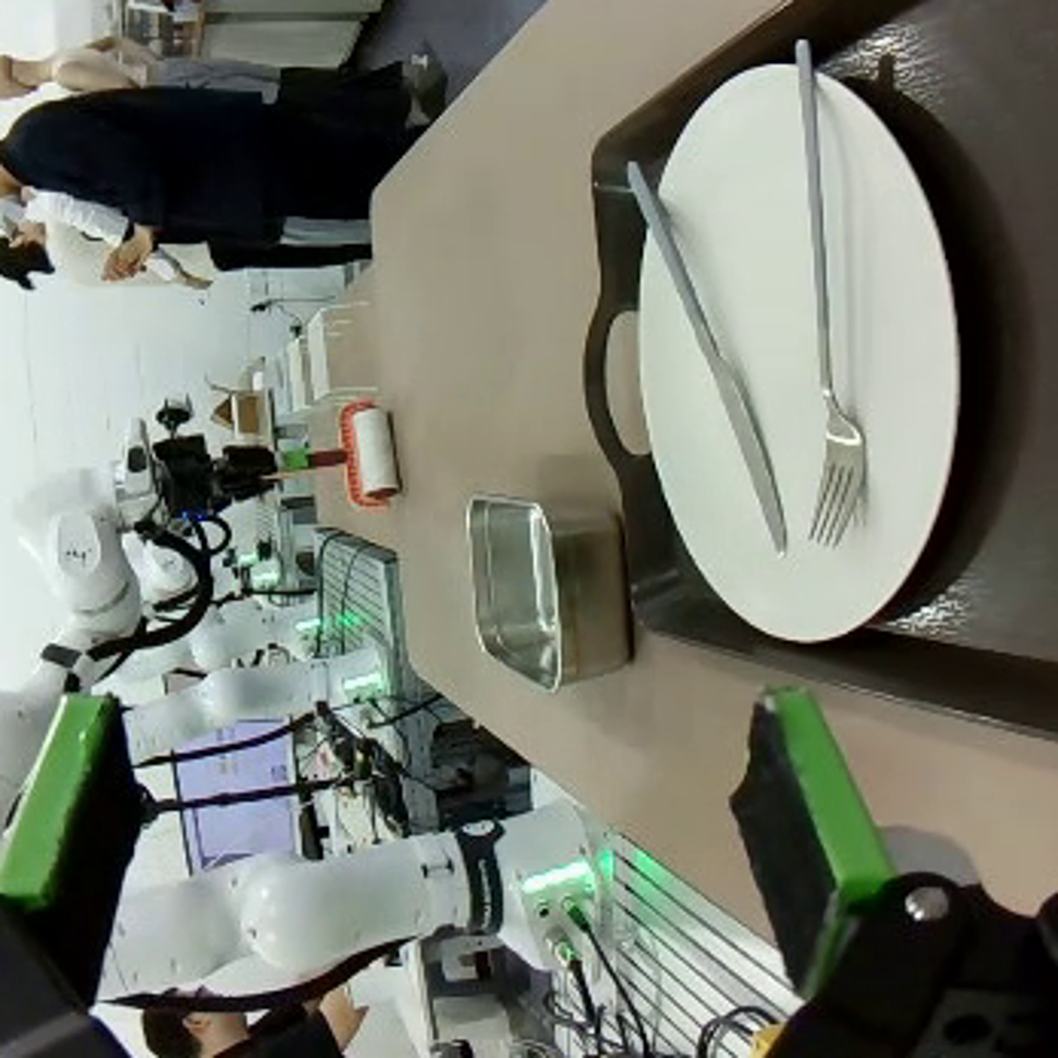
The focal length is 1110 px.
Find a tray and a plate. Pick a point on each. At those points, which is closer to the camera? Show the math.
Tray: at (968, 22), depth ≈ 36.8 cm
Plate: at (733, 184), depth ≈ 51.3 cm
Compare the depths: 36.8 < 51.3
Answer: tray
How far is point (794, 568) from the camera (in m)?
0.499
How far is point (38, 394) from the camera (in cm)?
389.5
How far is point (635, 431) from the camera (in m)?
0.675
